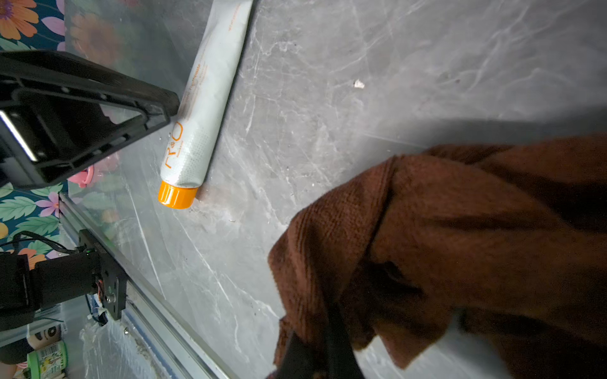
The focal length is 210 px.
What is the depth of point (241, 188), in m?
0.173
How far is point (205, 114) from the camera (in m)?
0.169
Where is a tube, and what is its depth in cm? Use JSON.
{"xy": [203, 108], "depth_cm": 16.8}
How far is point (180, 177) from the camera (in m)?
0.177
